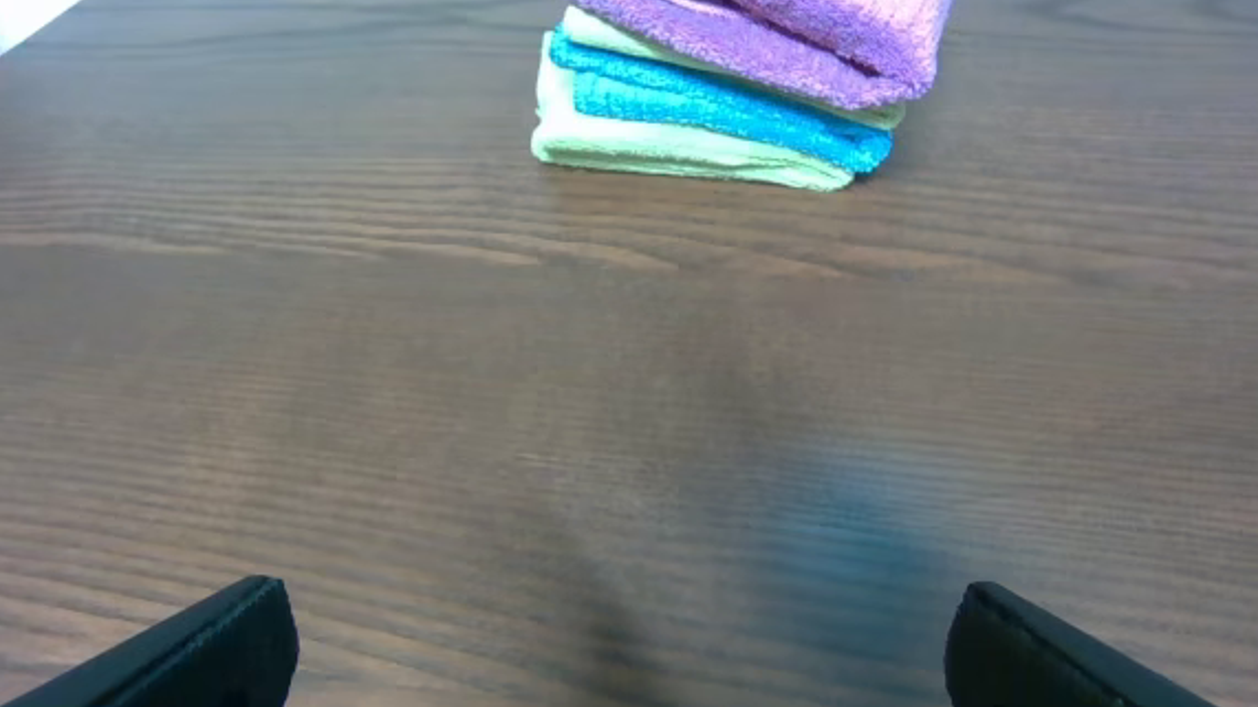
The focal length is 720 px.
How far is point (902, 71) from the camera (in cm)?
27.7
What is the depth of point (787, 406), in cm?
26.2
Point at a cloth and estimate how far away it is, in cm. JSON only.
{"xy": [635, 89], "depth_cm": 31.9}
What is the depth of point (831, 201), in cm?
33.5
